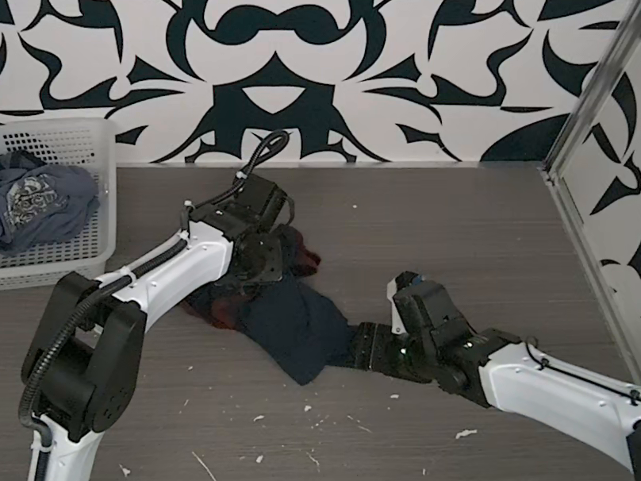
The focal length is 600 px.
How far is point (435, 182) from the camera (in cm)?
126.1
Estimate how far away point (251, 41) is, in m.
1.071
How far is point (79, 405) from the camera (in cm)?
54.2
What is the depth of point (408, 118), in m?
1.197
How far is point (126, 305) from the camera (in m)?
0.555
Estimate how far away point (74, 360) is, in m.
0.552
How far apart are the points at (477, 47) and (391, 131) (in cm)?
22.8
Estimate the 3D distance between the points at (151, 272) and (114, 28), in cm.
60.5
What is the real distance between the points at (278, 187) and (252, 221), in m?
0.060
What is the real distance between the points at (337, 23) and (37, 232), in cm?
64.1
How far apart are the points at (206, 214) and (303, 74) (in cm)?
50.6
